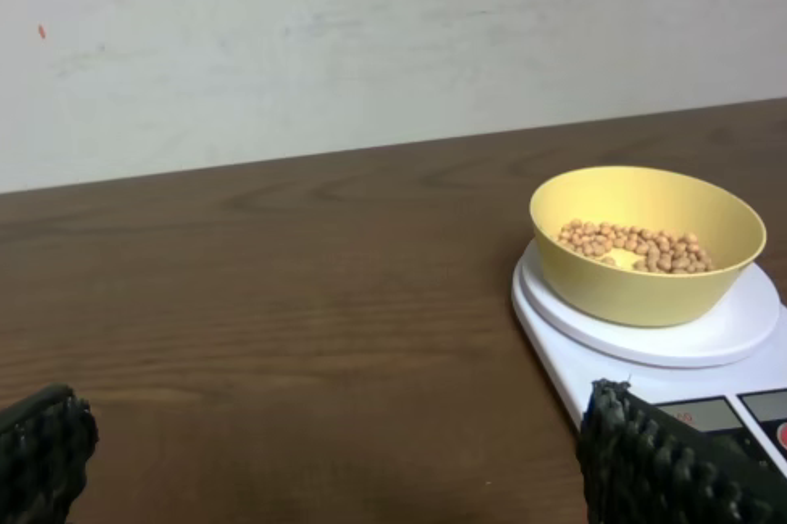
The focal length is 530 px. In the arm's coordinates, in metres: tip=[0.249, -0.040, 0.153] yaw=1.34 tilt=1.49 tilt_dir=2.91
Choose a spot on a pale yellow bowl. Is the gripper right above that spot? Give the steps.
Pale yellow bowl: at (636, 195)
Where the gripper would land: below the picture
Error right in the picture ≈ 0.184 m
Error up in the picture ≈ 0.234 m
Picture right, in the arm's axes = (cos(yaw), sin(yaw)) = (cos(1.34), sin(1.34)) = (0.229, 0.973)
Picture up, in the arm's axes = (-sin(yaw), cos(yaw)) = (-0.973, 0.229)
Move = error right × picture right + error up × picture up = 0.184 × (0.229, 0.973) + 0.234 × (-0.973, 0.229) = (-0.186, 0.233) m
New position = tip + move = (0.249, -0.040) + (-0.186, 0.233) = (0.063, 0.193) m
Distance to move = √((-0.186)² + 0.233²) = 0.298 m
Lined up (within 0.02 m)? 0.298 ≥ 0.02, so no
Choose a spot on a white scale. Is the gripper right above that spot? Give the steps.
White scale: at (741, 371)
Where the gripper would land: below the picture
Error right in the picture ≈ 0.190 m
Error up in the picture ≈ 0.121 m
Picture right, in the arm's axes = (cos(yaw), sin(yaw)) = (cos(1.34), sin(1.34)) = (0.229, 0.973)
Picture up, in the arm's axes = (-sin(yaw), cos(yaw)) = (-0.973, 0.229)
Move = error right × picture right + error up × picture up = 0.190 × (0.229, 0.973) + 0.121 × (-0.973, 0.229) = (-0.074, 0.213) m
New position = tip + move = (0.249, -0.040) + (-0.074, 0.213) = (0.175, 0.173) m
Distance to move = √((-0.074)² + 0.213²) = 0.225 m
Lined up (within 0.02 m)? 0.225 ≥ 0.02, so no
